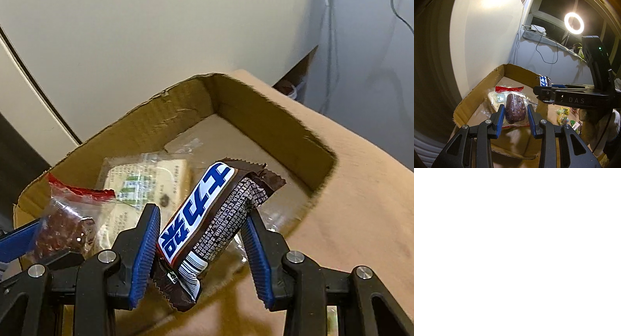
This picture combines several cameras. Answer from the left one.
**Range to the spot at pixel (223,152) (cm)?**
Around 25.2 cm.

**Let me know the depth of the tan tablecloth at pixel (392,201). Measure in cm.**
About 18.9 cm from the camera.

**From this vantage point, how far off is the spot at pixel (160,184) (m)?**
Its depth is about 0.200 m.

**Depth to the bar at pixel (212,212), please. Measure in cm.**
Roughly 10.2 cm.

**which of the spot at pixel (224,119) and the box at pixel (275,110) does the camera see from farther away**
The spot at pixel (224,119).

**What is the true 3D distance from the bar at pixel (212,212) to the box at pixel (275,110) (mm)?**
It's about 133 mm.

